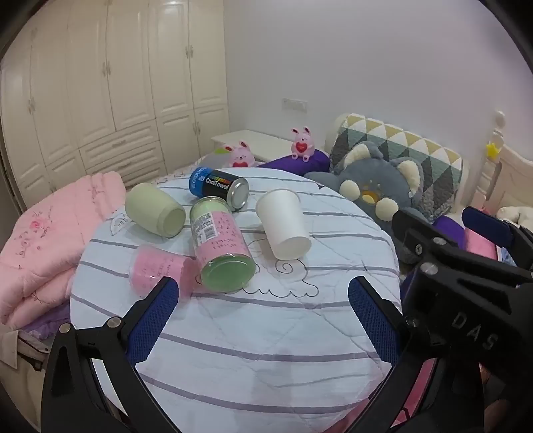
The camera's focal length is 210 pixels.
The white paper cup less wide than 0.02 metres? -> no
The white paper cup: how long? Answer in a sentence. -> At full length, the white paper cup measures close to 0.102 metres.
How far away from the viewer does the grey plush toy sit? Answer in a sentence. -> The scene depth at the grey plush toy is 0.697 metres.
How far from the camera would you say the pale green roll at pixel (150, 208) is? Answer in a sentence. -> Seen from the camera, the pale green roll at pixel (150, 208) lies at a depth of 0.294 metres.
Along the viewing direction, how far away is the white paper cup? Tell me briefly. -> The white paper cup sits 0.280 metres from the camera.
